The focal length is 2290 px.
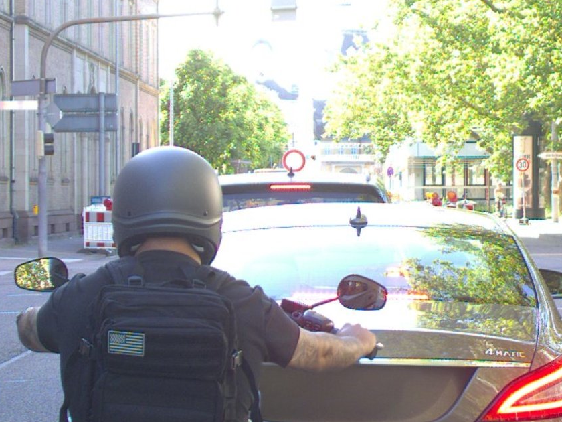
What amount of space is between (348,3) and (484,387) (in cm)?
4414

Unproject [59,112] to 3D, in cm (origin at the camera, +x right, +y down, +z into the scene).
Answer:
(-614, -270, 6396)

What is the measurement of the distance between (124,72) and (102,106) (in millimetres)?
14858

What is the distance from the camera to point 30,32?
6072cm

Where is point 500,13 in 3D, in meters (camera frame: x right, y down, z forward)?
(7.36, -6.59, 76.75)

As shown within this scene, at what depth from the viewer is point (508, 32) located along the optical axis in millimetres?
75575

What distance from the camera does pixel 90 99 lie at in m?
65.0

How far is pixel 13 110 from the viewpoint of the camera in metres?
57.9

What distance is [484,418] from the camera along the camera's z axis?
7.92m

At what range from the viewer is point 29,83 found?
6051 centimetres

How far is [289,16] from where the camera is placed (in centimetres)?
5197

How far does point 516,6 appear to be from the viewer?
76446 mm

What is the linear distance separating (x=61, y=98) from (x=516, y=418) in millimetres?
56712

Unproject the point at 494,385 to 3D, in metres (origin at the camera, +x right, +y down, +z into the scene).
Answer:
(0.75, 0.60, 7.98)

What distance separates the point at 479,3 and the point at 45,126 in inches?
816

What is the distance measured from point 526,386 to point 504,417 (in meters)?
0.40

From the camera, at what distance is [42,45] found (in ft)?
200
